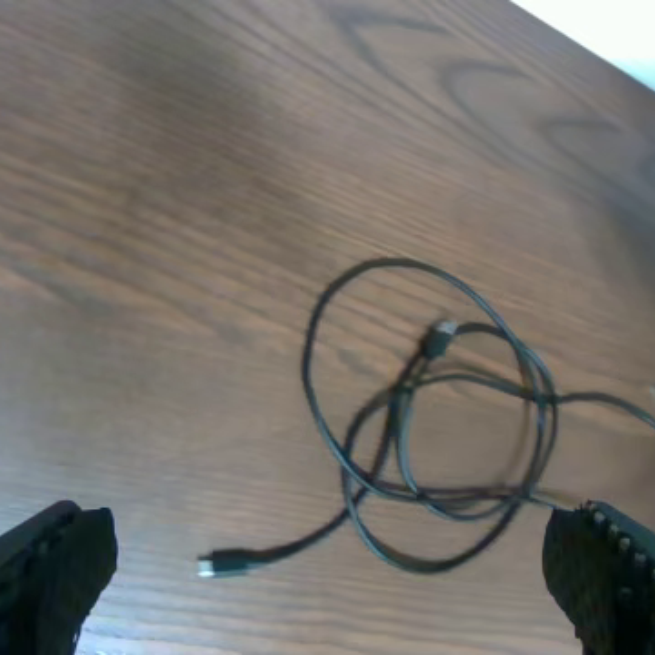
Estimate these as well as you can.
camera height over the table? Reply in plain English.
The camera is at 340 millimetres.
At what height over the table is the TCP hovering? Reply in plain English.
The tips are 252 millimetres up.
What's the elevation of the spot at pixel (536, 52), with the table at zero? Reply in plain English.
It's 0 millimetres up.
